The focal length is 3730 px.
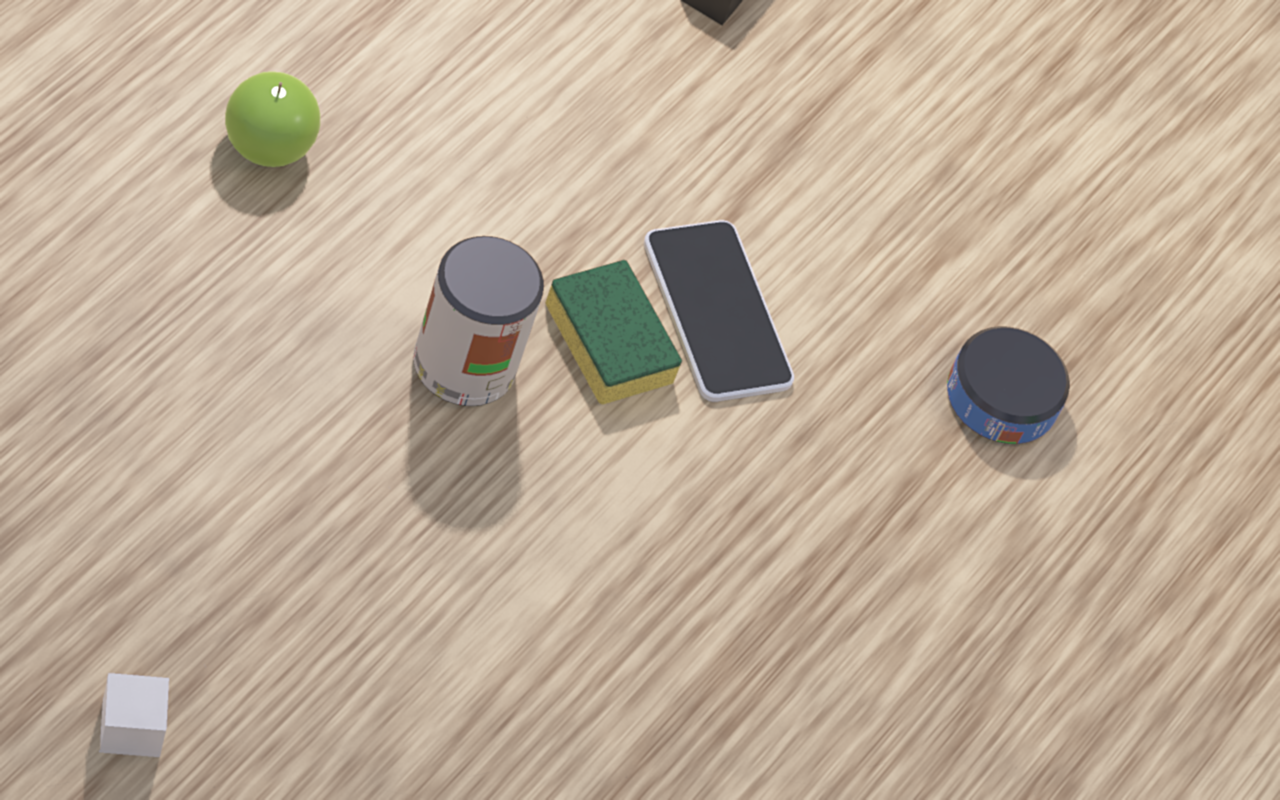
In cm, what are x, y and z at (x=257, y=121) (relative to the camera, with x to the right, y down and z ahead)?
(-27.2, -19.8, 265.1)

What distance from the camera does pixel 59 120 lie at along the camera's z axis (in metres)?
2.681

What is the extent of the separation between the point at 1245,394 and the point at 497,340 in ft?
1.948

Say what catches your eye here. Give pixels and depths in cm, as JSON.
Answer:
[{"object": "block", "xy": [134, 715], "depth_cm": 238.9}, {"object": "sponge", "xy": [613, 331], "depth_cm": 264.7}]

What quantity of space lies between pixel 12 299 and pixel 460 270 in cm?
31.6

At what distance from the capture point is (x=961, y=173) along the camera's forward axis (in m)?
2.836

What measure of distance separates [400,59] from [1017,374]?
515mm

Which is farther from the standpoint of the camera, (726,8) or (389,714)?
(726,8)

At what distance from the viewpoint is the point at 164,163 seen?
2680 mm

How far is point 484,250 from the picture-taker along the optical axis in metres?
2.561

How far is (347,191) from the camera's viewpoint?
270.2 centimetres

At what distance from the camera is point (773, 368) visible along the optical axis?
2686 mm

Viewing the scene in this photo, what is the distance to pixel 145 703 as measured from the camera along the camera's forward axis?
239.5 cm

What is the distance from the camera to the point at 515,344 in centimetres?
256.8

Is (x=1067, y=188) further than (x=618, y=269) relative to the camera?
Yes

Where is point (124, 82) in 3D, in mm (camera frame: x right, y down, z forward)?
(-375, -231, 2713)

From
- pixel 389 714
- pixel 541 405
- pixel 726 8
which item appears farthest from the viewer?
pixel 726 8

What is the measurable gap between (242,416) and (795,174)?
48.6 centimetres
